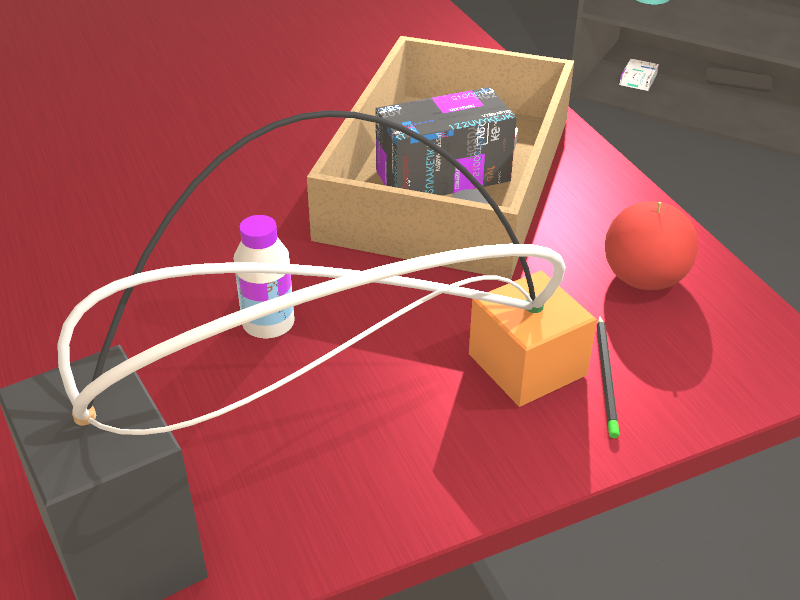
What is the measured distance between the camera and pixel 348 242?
98.7 centimetres

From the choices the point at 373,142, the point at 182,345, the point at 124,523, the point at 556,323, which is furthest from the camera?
the point at 373,142

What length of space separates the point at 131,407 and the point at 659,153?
1789mm

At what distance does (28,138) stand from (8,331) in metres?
0.325

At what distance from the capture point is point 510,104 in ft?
3.847

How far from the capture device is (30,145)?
1.128m

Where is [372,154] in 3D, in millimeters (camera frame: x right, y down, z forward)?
(-30, -159, 1112)

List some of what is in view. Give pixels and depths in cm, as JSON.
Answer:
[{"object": "bottle", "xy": [263, 285], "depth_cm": 85.5}]

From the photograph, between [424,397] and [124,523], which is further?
[424,397]

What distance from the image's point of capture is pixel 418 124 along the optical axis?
39.78 inches

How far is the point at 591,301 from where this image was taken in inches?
36.74

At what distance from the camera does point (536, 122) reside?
45.80 inches

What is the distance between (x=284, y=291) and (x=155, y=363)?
0.126 metres

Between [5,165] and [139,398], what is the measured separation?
0.558 metres

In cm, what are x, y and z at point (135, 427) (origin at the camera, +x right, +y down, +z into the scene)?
(-16.4, 7.9, 63.1)

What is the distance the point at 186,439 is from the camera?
806 millimetres

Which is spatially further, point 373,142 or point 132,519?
point 373,142

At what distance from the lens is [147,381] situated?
854 mm
